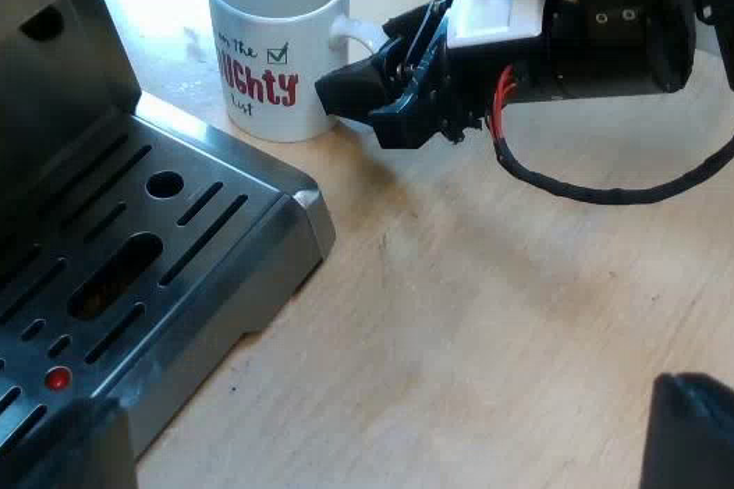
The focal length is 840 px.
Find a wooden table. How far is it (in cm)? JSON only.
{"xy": [504, 322], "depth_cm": 45.6}
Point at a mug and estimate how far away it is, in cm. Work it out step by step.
Location: (275, 36)
Opposite edges: (217, 49), (366, 23)
Span in the image = √((366 - 217)² + (49 - 23)²) = 151 px
Actual span ≈ 9.0 cm
Distance = focal length · actual span / span in the image = 840 · 9.0 / 151 = 50.1 cm
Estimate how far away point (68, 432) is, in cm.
10.2
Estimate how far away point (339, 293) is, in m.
0.464
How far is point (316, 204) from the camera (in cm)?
43.8
